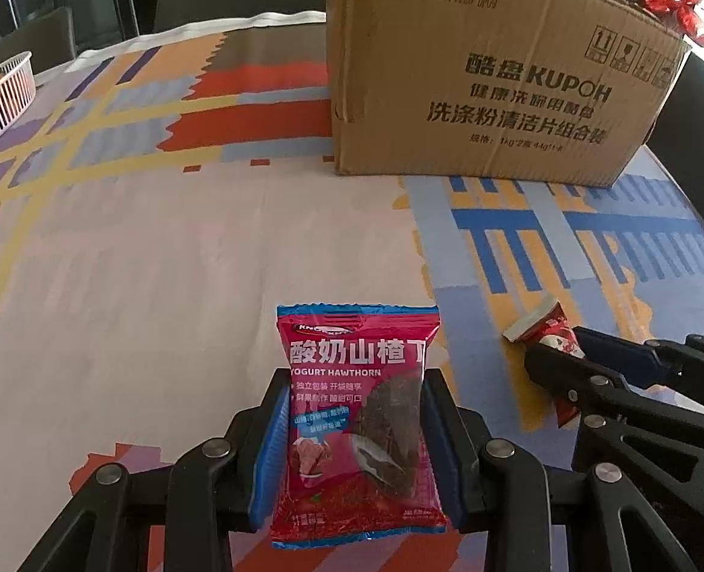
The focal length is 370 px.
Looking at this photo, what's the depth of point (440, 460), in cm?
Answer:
I'd say 8.5 cm.
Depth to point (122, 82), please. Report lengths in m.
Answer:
That's 0.345 m.
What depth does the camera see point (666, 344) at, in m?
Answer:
It's 0.124 m away.
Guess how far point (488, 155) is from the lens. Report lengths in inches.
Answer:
It's roughly 8.8 in from the lens.
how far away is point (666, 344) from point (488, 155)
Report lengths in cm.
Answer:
Around 16.0 cm.
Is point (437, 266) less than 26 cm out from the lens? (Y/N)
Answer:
Y
